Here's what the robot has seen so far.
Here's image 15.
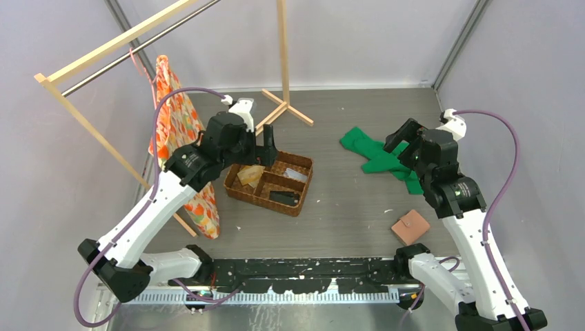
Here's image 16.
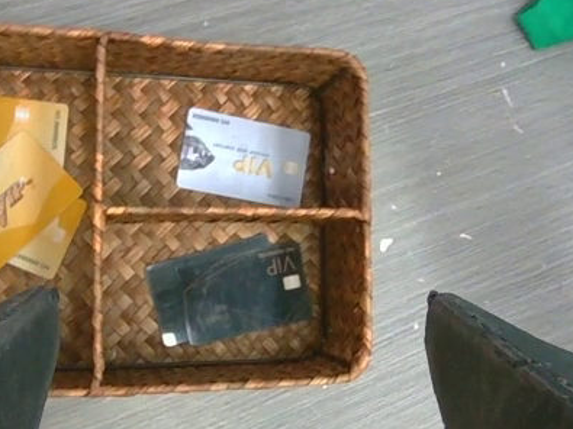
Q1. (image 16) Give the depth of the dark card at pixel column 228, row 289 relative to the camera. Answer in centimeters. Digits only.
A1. 41.2

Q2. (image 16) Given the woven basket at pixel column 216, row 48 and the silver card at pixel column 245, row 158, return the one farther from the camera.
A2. silver card

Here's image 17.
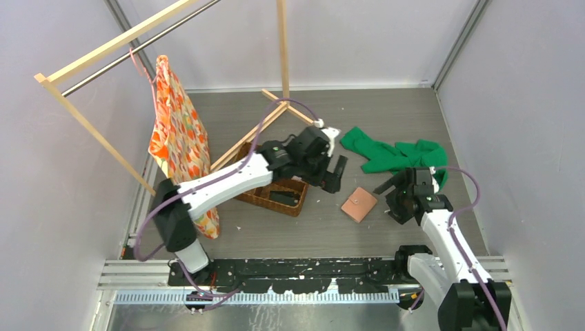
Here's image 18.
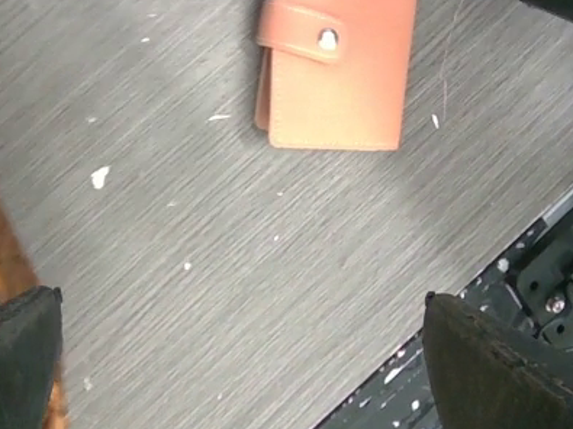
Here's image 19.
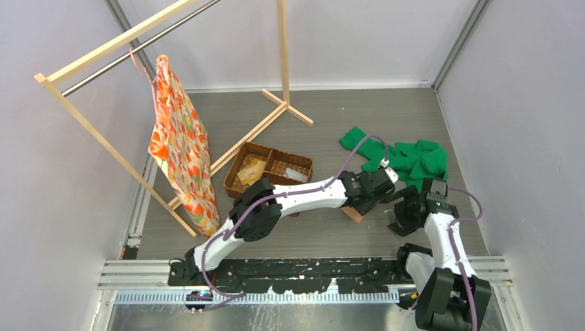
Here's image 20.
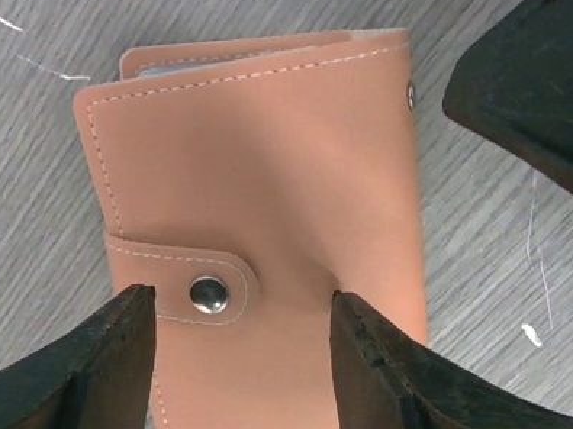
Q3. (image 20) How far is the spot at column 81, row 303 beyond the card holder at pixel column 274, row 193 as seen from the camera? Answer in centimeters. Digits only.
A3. 3.7

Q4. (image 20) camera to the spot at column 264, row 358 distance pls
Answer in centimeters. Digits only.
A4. 16.1

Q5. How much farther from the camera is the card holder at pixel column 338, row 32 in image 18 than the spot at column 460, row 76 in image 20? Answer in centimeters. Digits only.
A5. 17.8

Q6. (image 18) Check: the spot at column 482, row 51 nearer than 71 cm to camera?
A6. yes

